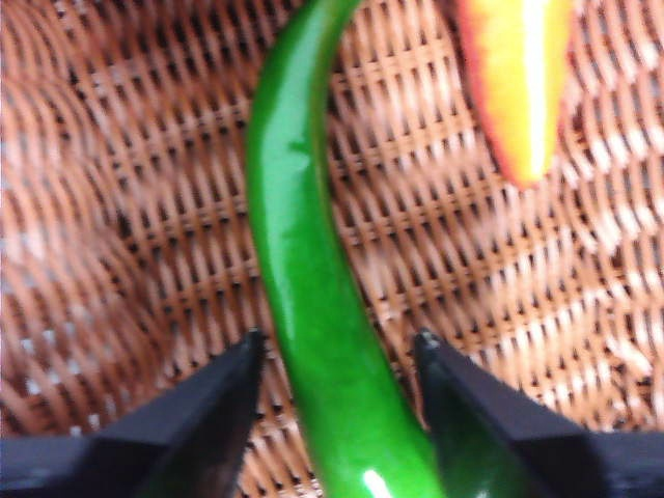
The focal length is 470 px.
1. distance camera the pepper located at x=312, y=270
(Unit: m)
around 0.12 m
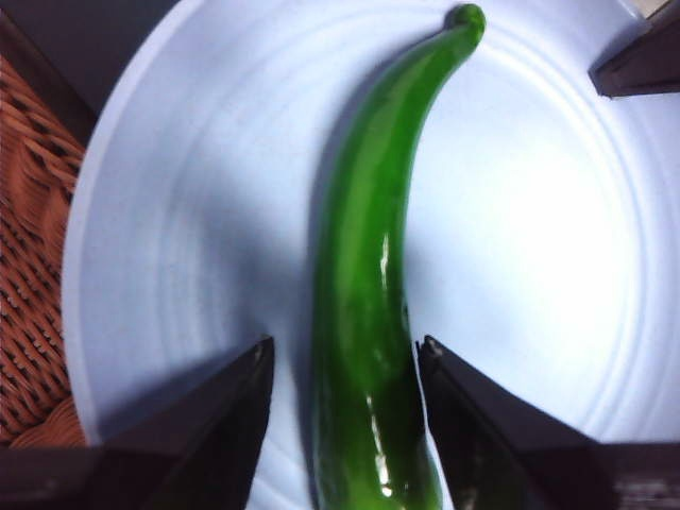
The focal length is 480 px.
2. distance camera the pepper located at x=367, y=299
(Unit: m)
around 0.13 m
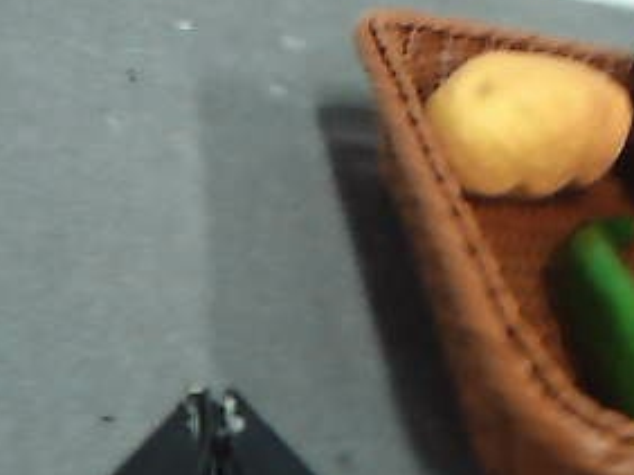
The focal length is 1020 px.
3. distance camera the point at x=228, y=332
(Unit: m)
around 0.35 m
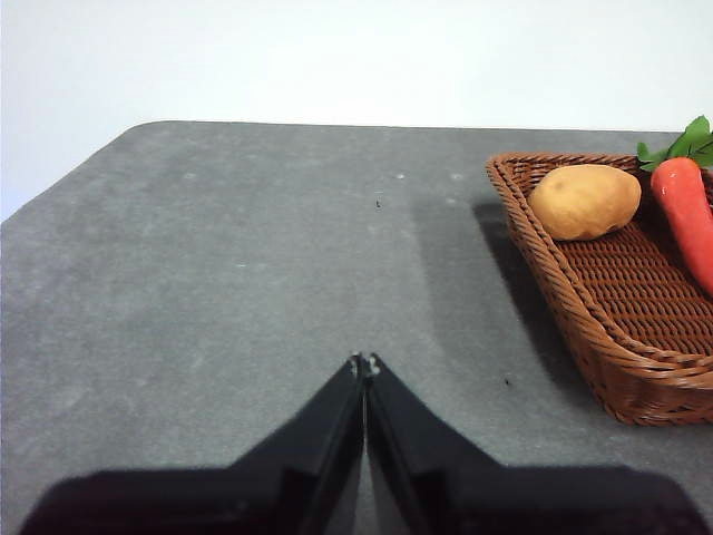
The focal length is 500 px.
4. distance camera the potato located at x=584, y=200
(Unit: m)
around 0.39 m
